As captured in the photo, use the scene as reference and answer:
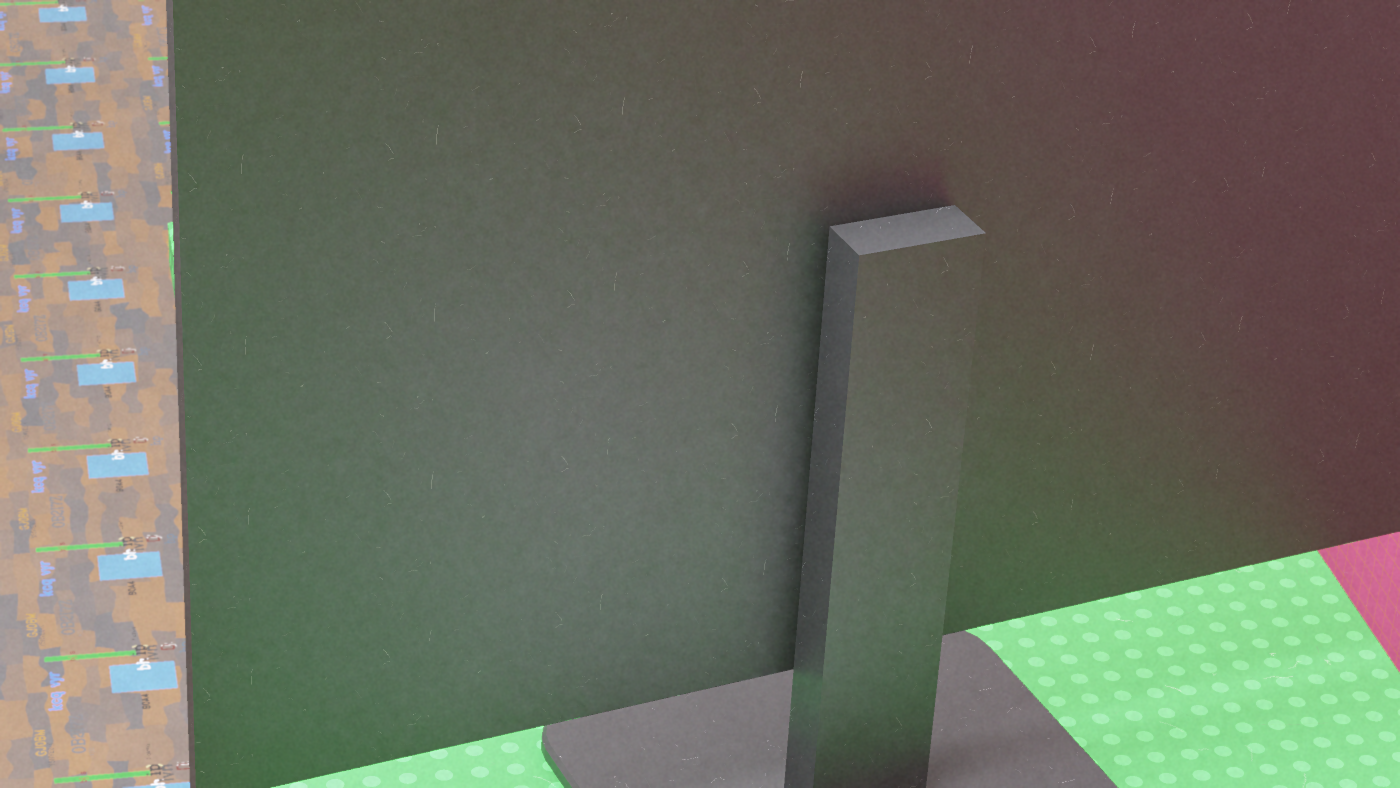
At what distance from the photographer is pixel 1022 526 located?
1.406 meters

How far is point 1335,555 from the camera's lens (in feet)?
6.909

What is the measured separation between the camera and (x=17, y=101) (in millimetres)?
3710

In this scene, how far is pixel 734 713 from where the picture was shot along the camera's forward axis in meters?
1.465

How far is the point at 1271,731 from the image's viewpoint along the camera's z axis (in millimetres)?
1492

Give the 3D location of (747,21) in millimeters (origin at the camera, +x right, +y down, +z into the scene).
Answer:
(17, -137, 1223)

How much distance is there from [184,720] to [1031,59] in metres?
1.595

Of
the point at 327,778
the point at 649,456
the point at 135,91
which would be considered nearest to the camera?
the point at 649,456

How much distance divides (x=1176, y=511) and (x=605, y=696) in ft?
0.884

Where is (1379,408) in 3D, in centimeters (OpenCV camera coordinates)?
(29.8, 0.6, 146.4)

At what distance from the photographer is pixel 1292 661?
1540 millimetres

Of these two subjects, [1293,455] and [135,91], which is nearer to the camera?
[1293,455]

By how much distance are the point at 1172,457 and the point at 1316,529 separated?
10.0 centimetres

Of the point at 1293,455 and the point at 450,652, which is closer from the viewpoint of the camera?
the point at 450,652

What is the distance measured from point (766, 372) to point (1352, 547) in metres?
0.867

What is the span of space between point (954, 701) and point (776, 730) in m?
0.084

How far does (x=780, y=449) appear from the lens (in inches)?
52.31

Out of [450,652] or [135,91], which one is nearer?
[450,652]

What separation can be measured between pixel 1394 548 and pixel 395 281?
3.191 ft

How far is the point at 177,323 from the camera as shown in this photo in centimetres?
118.8

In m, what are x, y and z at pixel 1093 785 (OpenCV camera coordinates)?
(0.169, 0.168, 1.433)

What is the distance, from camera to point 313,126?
3.826ft

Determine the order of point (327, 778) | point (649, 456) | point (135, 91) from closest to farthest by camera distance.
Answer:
point (649, 456) → point (327, 778) → point (135, 91)
